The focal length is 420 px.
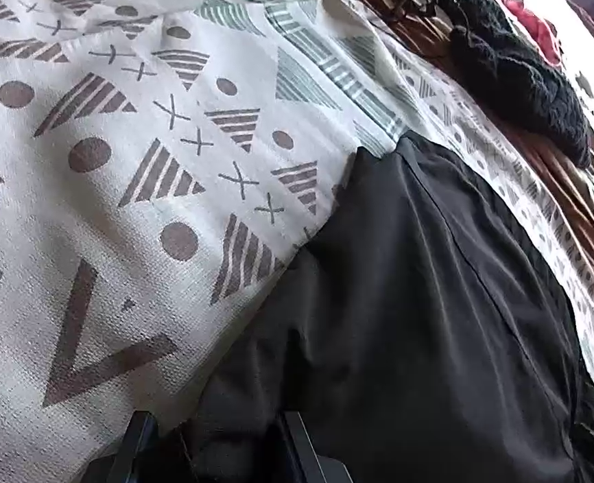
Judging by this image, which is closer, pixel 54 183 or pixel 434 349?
pixel 54 183

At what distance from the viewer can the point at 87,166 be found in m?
0.130

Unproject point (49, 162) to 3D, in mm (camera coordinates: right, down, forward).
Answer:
(-81, -30, 122)

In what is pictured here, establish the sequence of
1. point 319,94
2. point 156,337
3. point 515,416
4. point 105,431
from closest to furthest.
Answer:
point 105,431, point 156,337, point 515,416, point 319,94

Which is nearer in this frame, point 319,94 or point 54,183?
point 54,183

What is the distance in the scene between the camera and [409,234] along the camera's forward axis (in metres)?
0.181

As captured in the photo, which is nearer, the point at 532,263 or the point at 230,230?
the point at 230,230

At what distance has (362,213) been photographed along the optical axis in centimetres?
17.0

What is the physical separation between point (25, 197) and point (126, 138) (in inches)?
1.89

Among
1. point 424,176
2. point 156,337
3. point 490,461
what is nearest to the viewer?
point 156,337

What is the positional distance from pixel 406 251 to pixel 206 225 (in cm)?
8.2

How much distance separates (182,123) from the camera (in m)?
0.180

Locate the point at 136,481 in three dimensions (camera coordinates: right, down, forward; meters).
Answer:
(-0.033, 0.051, 0.074)

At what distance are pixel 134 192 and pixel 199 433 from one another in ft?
0.276

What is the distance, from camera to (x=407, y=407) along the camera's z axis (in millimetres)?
131

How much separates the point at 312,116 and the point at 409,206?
105mm

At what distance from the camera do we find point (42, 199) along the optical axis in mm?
114

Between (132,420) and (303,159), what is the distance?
6.71 inches

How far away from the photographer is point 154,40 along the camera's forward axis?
0.202m

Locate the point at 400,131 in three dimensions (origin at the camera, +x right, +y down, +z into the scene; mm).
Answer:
(94, -99, 361)

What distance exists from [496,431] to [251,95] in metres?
0.215

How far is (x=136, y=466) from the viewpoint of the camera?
0.078 meters

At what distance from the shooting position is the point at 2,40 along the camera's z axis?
0.133 m
